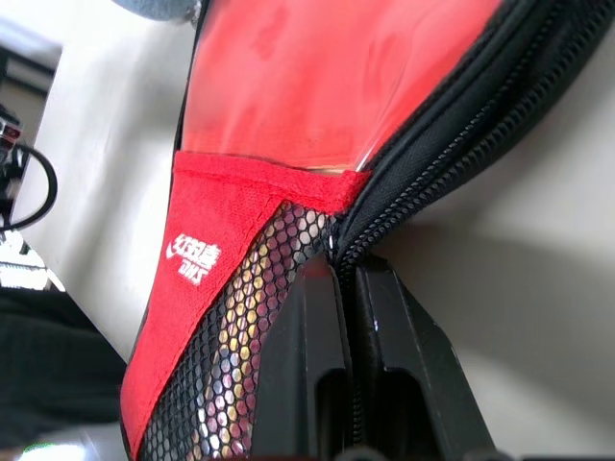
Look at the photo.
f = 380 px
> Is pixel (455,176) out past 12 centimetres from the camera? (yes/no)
No
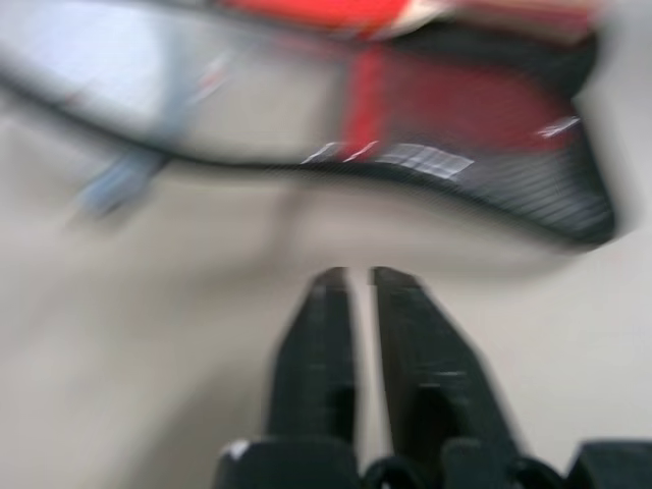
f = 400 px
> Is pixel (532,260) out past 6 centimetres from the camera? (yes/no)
Yes
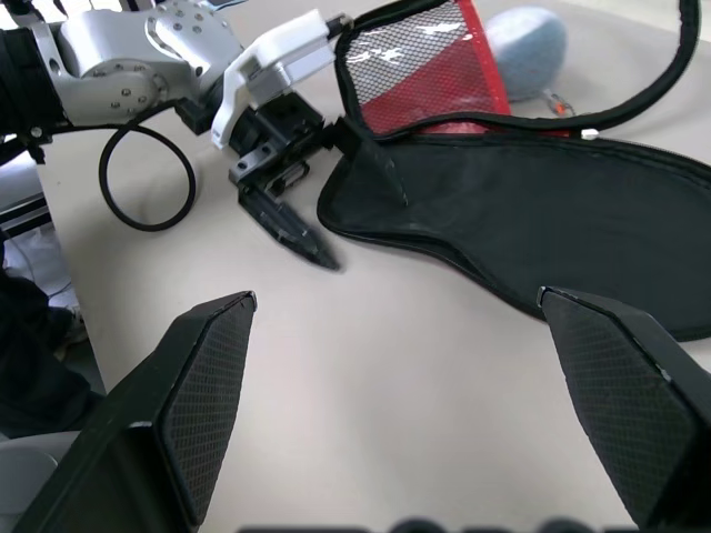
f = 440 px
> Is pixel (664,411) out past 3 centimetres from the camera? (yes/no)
Yes
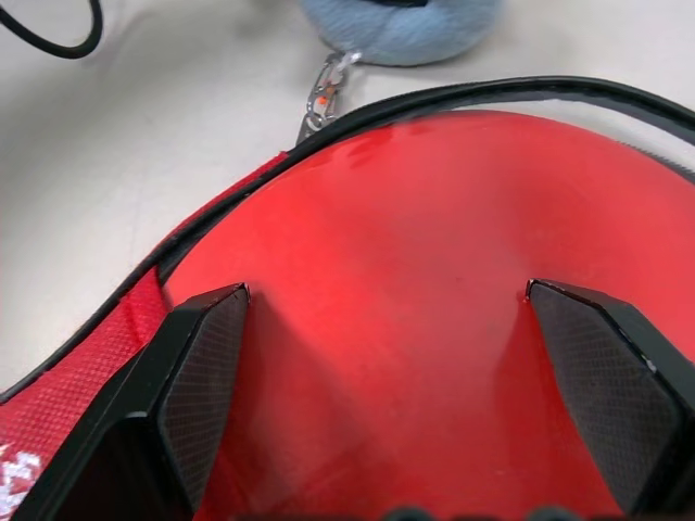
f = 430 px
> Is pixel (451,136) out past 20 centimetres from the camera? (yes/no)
No
